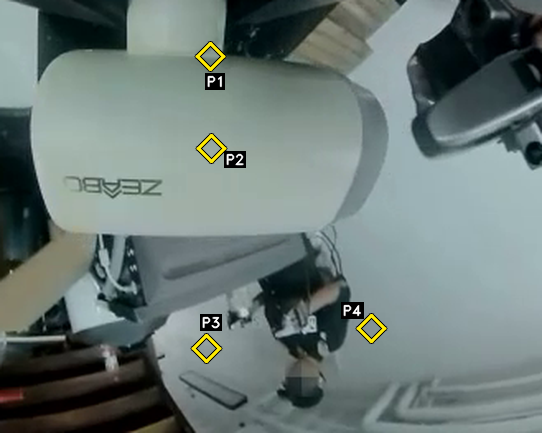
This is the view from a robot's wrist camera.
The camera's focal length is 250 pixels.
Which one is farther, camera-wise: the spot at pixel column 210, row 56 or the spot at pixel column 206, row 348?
spot at pixel column 206, row 348

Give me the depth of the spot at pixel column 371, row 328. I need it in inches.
85

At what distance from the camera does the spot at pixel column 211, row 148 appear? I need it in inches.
3

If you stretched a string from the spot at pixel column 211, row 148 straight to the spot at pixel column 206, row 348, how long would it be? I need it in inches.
164

